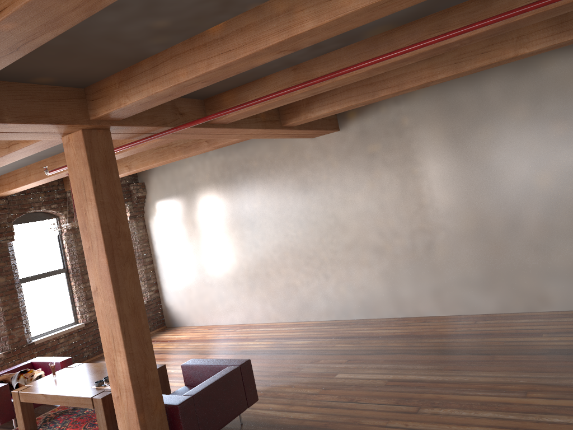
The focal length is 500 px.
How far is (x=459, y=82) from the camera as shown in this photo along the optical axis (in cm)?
697

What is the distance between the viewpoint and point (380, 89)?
578 cm

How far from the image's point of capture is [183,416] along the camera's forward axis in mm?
4347

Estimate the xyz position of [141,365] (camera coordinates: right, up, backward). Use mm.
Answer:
(-1234, -1471, -4212)

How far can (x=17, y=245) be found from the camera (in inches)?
334

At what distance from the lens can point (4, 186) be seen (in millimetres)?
7532

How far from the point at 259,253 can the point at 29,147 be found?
5078mm

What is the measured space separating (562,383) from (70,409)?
5.83 m

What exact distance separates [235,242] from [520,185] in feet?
16.5

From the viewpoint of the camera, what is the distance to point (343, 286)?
27.0 ft

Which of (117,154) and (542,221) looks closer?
(117,154)

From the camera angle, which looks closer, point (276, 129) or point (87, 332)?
point (276, 129)

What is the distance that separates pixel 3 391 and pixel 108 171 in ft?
12.5

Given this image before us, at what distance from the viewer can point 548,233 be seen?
21.5 ft

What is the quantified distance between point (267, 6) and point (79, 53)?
130 centimetres

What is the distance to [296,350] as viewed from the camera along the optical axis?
23.6 feet

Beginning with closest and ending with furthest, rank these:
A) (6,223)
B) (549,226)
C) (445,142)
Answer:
(549,226) < (445,142) < (6,223)

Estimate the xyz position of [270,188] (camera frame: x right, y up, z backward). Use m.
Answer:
(-0.28, 0.07, -8.84)

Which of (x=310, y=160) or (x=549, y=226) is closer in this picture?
(x=549, y=226)

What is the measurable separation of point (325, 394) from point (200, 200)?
207 inches

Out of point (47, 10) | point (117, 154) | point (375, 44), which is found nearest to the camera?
point (47, 10)

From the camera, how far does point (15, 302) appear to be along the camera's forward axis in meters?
8.10

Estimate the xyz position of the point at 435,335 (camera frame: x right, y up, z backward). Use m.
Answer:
(1.99, -1.91, -6.61)
